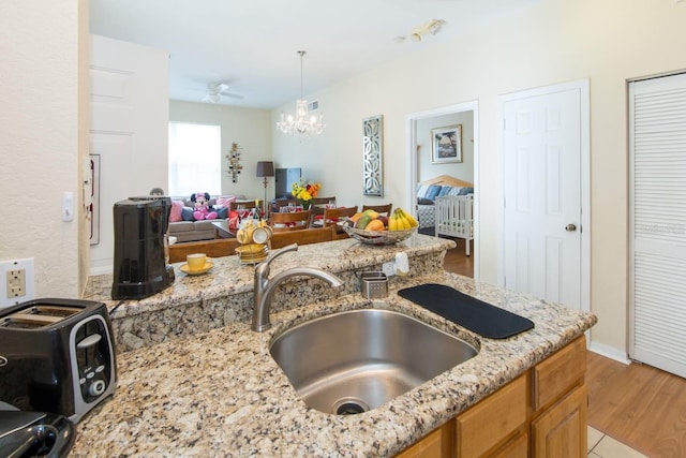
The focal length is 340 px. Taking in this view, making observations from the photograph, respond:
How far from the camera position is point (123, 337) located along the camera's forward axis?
912mm

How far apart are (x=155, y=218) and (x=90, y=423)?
52 centimetres

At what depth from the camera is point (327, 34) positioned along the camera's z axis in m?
3.55

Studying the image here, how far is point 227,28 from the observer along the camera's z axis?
3389 mm

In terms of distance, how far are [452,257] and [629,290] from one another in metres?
2.63

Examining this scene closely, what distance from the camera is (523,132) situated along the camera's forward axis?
2932 millimetres

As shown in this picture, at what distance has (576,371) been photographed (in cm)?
104

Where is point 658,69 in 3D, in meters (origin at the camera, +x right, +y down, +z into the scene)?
(2.02, -1.02, 2.19)

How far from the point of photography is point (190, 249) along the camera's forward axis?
2.01 metres

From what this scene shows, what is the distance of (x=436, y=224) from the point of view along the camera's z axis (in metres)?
6.07

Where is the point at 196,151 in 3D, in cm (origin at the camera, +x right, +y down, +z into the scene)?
(-296, -156, 693)

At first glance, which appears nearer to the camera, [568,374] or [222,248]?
[568,374]

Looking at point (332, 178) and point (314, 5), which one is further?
point (332, 178)

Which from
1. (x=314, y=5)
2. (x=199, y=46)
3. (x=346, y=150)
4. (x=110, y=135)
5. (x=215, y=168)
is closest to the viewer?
(x=110, y=135)

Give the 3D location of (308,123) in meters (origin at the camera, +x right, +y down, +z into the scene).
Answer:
(-0.48, -1.44, 4.70)

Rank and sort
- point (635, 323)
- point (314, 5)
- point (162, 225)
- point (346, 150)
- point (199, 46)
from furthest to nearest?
point (346, 150)
point (199, 46)
point (314, 5)
point (635, 323)
point (162, 225)

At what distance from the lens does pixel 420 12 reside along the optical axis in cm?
307

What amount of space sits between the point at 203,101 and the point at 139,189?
5.20 m

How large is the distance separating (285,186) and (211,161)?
5.51 ft

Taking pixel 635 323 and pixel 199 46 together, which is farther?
pixel 199 46

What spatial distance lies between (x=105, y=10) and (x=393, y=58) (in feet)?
9.79

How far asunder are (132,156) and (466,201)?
471 cm

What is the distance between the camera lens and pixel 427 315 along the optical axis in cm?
112
